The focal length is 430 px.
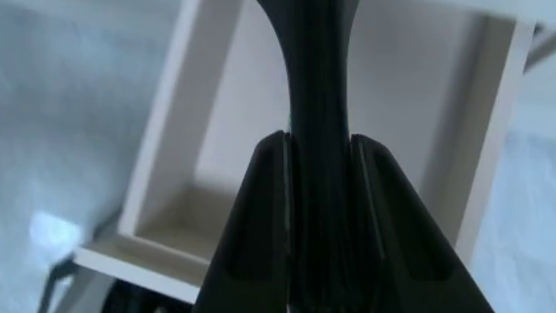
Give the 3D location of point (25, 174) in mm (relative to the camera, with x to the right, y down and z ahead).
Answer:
(-617, 44, 1066)

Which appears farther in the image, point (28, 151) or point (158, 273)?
point (28, 151)

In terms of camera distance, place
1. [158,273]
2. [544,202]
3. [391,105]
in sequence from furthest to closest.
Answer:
[544,202], [391,105], [158,273]

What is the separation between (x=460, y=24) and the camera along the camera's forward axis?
21.67 inches

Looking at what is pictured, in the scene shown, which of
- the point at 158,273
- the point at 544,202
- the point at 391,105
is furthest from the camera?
the point at 544,202

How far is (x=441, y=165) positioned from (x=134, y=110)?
2.426ft

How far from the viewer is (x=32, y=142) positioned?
1066mm

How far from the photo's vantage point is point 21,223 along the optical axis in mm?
1068

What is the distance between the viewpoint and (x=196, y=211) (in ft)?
1.974

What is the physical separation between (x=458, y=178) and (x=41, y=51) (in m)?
1.026

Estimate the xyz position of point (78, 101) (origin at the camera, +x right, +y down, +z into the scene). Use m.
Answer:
(-0.482, -0.133, 1.055)

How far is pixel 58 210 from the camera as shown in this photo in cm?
105.1

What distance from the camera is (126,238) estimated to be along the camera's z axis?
45.8cm

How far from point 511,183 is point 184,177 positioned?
0.692 m

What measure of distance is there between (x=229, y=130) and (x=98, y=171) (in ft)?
1.871

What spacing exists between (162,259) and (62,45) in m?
0.838

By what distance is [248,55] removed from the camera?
23.29 inches

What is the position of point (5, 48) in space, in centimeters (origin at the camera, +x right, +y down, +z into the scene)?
(-67.9, -27.0, 109.0)

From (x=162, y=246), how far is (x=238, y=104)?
0.230 meters

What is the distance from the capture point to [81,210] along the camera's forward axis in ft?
3.417

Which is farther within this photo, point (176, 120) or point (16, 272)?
point (16, 272)

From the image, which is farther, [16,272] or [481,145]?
[16,272]

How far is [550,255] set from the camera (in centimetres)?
86.1
